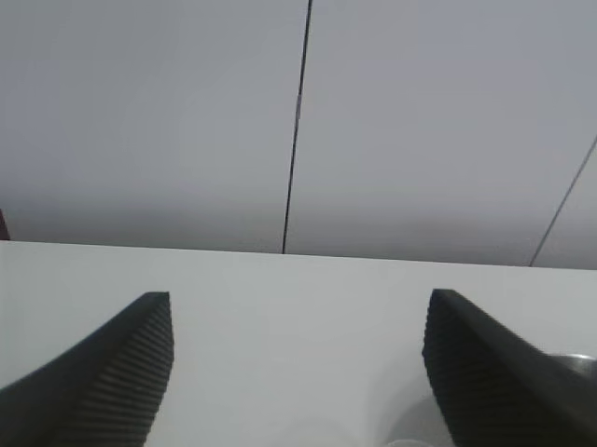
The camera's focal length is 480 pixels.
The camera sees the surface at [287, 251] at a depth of 72.5 centimeters.
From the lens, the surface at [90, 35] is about 52.6 centimeters away.
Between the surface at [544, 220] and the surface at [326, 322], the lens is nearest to the surface at [326, 322].
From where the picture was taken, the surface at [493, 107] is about 59.8 centimeters away.
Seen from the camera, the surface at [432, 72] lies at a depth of 56.6 centimeters.
